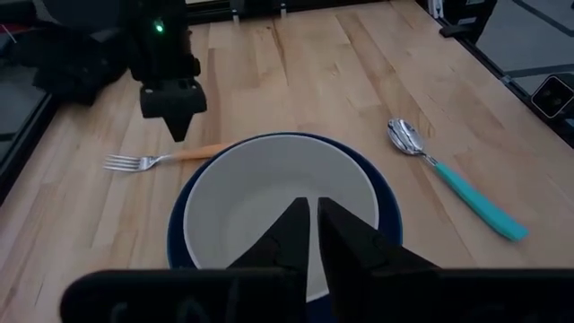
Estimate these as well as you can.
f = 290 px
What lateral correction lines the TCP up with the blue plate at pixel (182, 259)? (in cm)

Just about 9.4 centimetres left.

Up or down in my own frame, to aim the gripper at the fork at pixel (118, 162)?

In the tool frame, the vertical direction toward the fork at pixel (118, 162) is down.

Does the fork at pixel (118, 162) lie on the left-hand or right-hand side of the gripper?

That's left.

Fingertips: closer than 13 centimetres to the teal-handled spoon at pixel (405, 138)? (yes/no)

No

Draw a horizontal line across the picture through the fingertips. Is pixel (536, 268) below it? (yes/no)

Yes.

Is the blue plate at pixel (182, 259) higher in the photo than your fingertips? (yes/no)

No.

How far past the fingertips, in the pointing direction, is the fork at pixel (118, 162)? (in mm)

Something like 250 millimetres.

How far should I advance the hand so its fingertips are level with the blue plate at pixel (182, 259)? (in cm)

Around 9.0 centimetres to go.

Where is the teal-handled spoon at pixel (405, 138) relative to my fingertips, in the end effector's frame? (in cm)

It's 13.4 centimetres right, 3.8 centimetres down and 25.5 centimetres forward in the gripper's frame.

